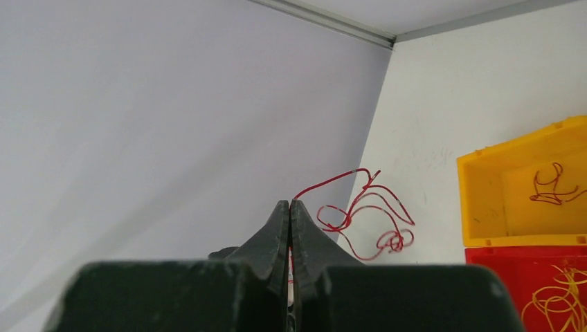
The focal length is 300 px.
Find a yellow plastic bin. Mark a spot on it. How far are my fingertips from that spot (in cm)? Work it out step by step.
Where the fingertips would meet: pixel (291, 204), depth ≈ 14.9 cm
Yellow plastic bin: pixel (522, 176), depth ≈ 38.7 cm
Forward = object depth − fingertip depth = 38.7 − 14.9 = 23.8 cm
Right of the fingertips ≈ 30.1 cm
Down from the fingertips ≈ -0.7 cm
Distance = √(forward² + right² + down²) = √(23.8² + 30.1² + (-0.7)²) = 38.4 cm
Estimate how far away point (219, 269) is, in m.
0.033
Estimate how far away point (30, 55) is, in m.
0.607
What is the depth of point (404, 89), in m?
0.670
